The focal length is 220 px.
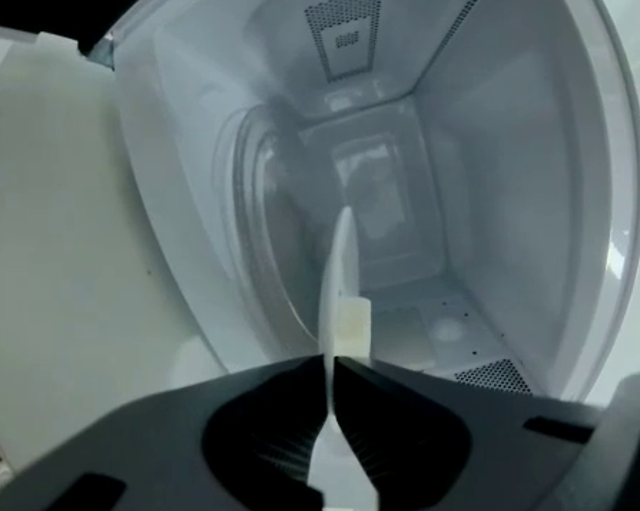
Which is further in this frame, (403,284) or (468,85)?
(403,284)

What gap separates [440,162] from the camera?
0.753 ft

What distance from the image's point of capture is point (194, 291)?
8.7 centimetres

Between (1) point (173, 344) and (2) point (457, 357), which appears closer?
(1) point (173, 344)

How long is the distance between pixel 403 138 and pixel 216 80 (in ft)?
0.78

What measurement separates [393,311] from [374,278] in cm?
6.9

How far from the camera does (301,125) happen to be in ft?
0.81

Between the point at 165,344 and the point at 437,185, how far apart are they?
1.037ft

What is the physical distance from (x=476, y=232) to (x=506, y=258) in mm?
55

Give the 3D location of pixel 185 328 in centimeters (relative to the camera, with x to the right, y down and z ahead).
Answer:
(-7.3, 3.9, 10.4)

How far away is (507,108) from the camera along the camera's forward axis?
0.09m

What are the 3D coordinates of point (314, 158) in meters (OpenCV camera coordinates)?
(-0.008, -0.130, 0.273)

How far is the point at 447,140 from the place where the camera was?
19.6 centimetres

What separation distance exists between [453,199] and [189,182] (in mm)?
266

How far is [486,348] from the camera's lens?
0.16m

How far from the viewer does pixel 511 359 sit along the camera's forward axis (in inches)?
5.38

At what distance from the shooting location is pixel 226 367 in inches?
3.87

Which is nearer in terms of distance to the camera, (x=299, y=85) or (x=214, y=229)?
(x=214, y=229)

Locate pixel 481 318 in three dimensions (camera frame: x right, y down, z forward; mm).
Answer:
(172, 68, 193)

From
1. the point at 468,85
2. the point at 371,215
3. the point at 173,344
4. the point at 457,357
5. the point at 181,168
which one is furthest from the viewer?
the point at 371,215

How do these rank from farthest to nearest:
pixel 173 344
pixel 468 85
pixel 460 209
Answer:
pixel 460 209, pixel 468 85, pixel 173 344

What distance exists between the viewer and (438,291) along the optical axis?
26.6 cm

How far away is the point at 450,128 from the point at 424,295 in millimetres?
206
